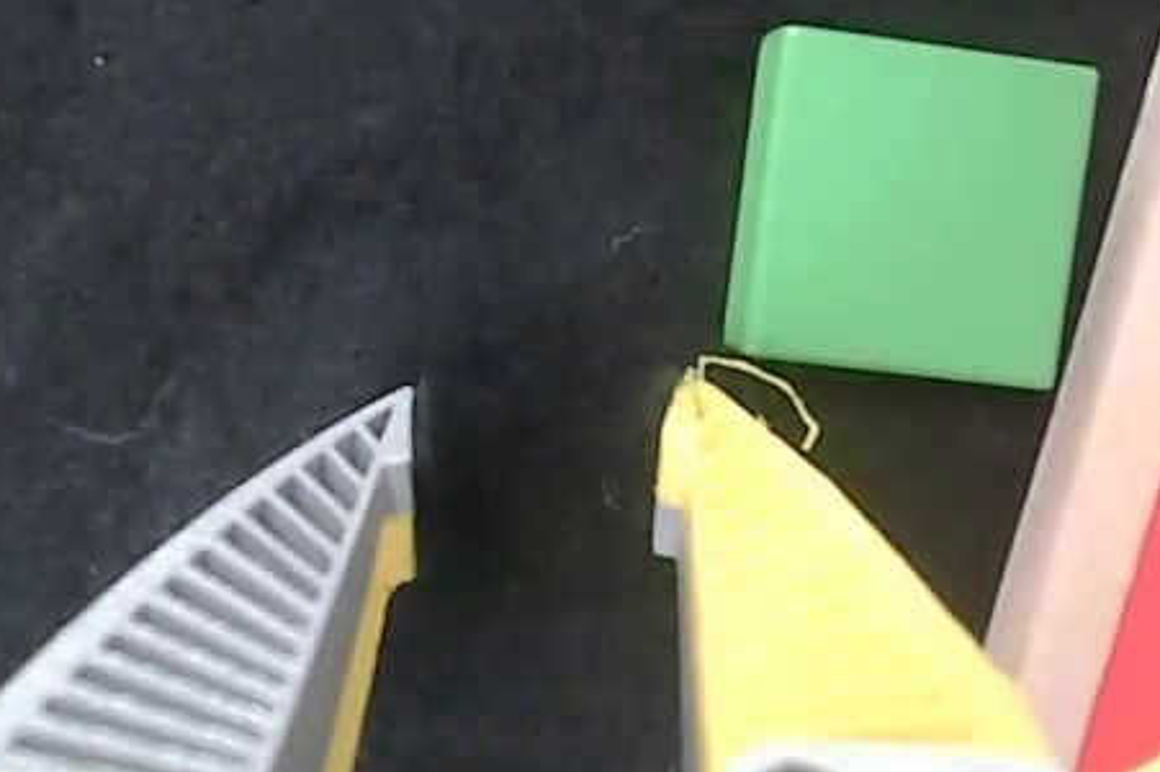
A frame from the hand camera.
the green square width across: 3.5 cm.
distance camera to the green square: 12.2 cm.
